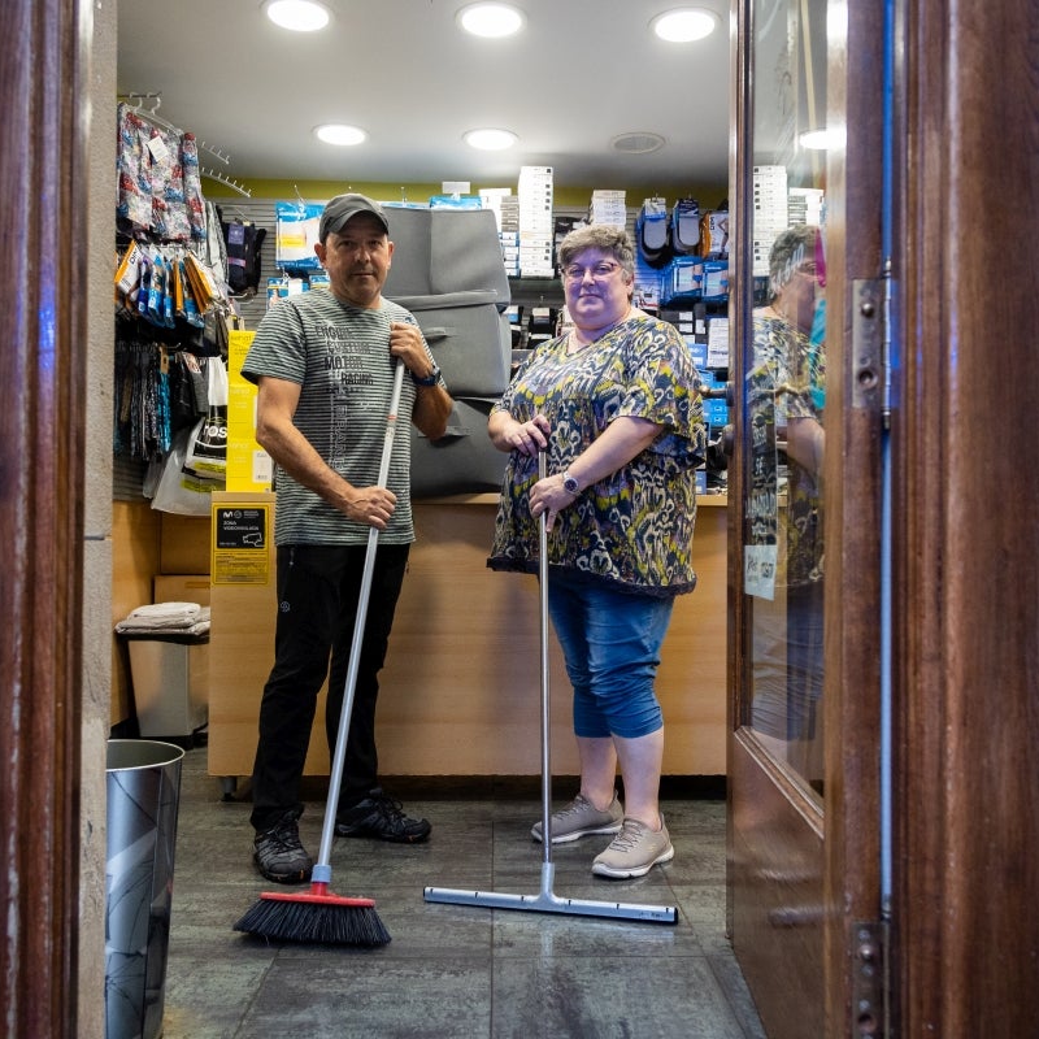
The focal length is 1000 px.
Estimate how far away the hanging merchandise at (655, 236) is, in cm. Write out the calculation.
Edge pixels: (653, 197), (655, 267)
True span ≈ 35.2 cm
Span in the image = sqrt((655 - 653)^2 + (267 - 197)^2) = 70 px
Depth = focal length * true span / span in the image = 1000 * 35.2 / 70 = 502.9 cm
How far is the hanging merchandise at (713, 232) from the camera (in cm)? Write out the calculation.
Edge pixels: (723, 199), (722, 258)
True span ≈ 29.9 cm
Span in the image = sqrt((723 - 722)^2 + (258 - 199)^2) = 59 px
Depth = focal length * true span / span in the image = 1000 * 29.9 / 59 = 506.8 cm
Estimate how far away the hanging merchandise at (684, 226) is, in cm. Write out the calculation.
Edge pixels: (685, 198), (685, 255)
True span ≈ 28.4 cm
Span in the image = 255 - 198 = 57 px
Depth = focal length * true span / span in the image = 1000 * 28.4 / 57 = 498.2 cm
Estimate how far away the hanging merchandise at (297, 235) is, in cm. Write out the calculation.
Edge pixels: (302, 200), (302, 270)
True span ≈ 34.1 cm
Span in the image = 270 - 200 = 70 px
Depth = focal length * true span / span in the image = 1000 * 34.1 / 70 = 487.1 cm
